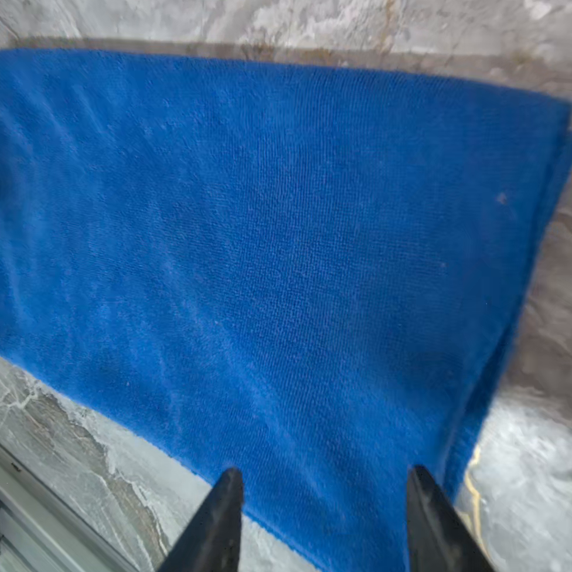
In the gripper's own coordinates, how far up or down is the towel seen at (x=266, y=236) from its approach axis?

up by 1.2 inches

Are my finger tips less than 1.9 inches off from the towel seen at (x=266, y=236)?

no

